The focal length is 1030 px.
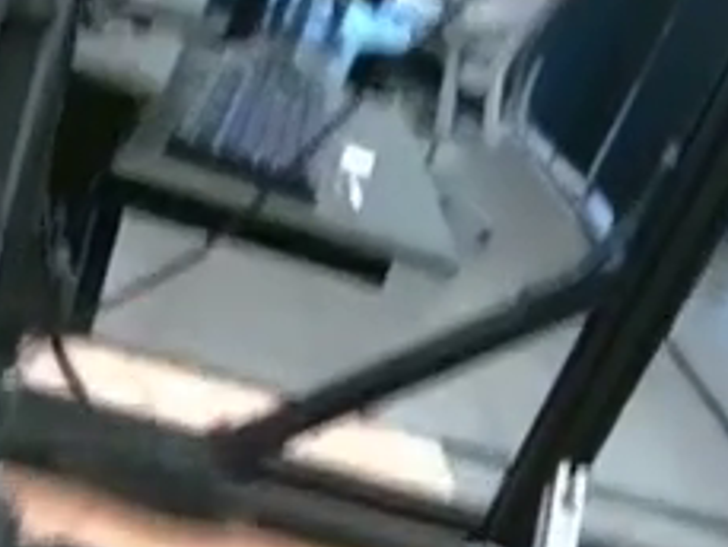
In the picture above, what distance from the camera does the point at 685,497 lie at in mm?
2832

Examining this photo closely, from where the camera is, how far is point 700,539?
2.66 meters

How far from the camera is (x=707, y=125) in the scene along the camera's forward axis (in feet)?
1.85

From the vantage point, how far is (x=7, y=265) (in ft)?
0.92

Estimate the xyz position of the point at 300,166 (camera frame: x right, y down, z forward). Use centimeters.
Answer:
(-7.4, -11.3, 114.7)

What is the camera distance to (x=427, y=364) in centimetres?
60.9

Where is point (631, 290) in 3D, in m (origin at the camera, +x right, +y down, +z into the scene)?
(0.144, 0.012, 0.596)

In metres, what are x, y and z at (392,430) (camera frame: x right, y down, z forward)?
(0.020, 0.126, 0.822)

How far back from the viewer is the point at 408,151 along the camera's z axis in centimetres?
138.7

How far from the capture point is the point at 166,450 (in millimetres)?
632

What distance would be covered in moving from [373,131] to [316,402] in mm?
820

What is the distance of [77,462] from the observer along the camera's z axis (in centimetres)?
60.7

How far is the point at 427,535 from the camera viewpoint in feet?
2.23

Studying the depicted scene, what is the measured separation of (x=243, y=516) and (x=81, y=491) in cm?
10.3

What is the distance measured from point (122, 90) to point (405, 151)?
0.49 meters
